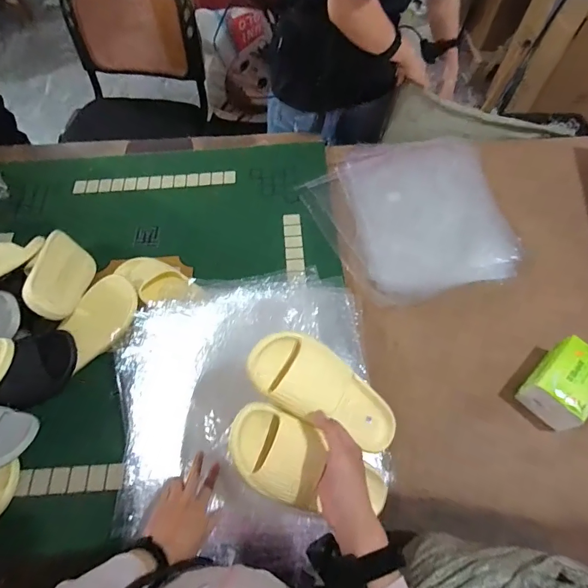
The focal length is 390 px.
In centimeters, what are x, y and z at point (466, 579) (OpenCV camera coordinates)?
(20.3, 33.5, 46.0)

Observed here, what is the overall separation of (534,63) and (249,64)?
3.744 ft

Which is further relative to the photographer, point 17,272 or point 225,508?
point 17,272

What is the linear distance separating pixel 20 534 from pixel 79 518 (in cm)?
8.8

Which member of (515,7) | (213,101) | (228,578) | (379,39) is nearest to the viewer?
(228,578)

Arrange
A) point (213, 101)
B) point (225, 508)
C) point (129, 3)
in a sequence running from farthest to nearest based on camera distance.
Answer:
point (129, 3), point (213, 101), point (225, 508)

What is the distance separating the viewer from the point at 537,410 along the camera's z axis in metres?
0.66

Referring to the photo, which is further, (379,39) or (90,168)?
(90,168)

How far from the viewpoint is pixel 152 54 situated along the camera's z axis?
2177mm

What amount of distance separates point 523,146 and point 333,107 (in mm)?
477

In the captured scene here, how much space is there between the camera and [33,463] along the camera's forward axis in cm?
64.8

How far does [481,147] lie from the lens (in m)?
0.99

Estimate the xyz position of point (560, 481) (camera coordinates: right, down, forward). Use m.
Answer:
(0.433, 0.305, 0.637)

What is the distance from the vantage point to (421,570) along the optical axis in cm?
47.1

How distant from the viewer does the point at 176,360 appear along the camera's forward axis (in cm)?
68.6

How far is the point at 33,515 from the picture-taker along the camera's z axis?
62.6 cm

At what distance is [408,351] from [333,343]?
0.14m

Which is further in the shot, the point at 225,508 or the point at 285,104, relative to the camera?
the point at 285,104

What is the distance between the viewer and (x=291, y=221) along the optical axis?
87.3cm

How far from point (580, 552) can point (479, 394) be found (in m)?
0.26

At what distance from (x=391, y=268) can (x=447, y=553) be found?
497 millimetres

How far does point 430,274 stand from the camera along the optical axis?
0.80 meters

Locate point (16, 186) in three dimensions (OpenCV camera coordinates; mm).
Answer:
(-648, -251, 913)
